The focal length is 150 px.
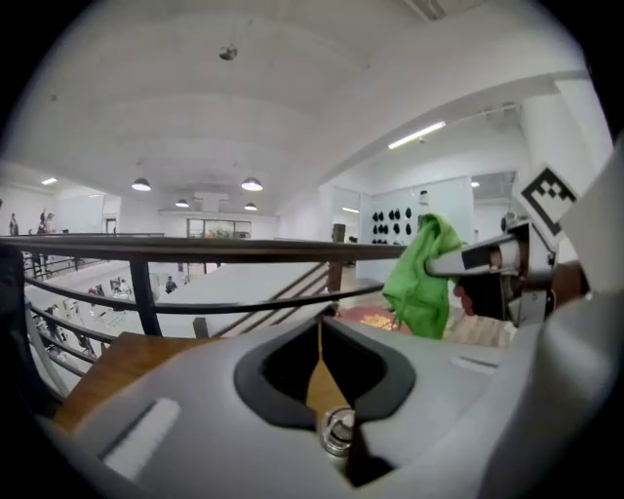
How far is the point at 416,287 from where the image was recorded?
0.148m

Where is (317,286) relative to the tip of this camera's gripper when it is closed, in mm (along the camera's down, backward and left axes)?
(560, -2094, -28)

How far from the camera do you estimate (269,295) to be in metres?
1.870

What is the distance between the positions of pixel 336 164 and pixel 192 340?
2422 mm

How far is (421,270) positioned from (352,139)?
2.179m

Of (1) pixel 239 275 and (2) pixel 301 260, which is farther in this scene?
(1) pixel 239 275

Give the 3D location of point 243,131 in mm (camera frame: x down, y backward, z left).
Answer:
(-2642, -2608, 1639)

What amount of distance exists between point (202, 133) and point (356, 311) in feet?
14.246

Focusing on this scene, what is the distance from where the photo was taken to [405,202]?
9.414 feet

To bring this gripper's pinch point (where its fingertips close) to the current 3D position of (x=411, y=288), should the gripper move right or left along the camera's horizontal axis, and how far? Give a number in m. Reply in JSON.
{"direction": "right", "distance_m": 0.106}

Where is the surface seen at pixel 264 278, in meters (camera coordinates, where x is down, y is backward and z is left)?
(0.429, -1.876, 0.677)

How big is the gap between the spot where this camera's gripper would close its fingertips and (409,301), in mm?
113

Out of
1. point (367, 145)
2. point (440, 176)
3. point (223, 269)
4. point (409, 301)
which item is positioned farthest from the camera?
point (440, 176)

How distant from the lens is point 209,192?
15.341 ft

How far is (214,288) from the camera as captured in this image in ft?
5.205

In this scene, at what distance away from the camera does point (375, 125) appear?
4.279 feet

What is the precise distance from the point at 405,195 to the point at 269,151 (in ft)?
11.940

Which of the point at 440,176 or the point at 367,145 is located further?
the point at 440,176

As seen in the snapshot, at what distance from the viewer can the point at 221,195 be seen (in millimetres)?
4925

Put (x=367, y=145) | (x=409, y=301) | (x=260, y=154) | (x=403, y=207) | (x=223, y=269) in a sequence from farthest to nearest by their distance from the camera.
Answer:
(x=260, y=154) > (x=403, y=207) > (x=223, y=269) > (x=367, y=145) > (x=409, y=301)

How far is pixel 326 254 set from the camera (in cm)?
54.9

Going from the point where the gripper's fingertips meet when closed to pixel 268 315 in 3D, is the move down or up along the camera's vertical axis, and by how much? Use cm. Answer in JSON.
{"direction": "down", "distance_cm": 90.2}

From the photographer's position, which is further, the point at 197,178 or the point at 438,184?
the point at 197,178

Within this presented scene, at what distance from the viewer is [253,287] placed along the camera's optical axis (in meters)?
1.799

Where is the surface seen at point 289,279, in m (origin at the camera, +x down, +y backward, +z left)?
(0.463, -2.004, 0.366)

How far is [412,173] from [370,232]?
69.51 inches

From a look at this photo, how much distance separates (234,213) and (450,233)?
6.462m
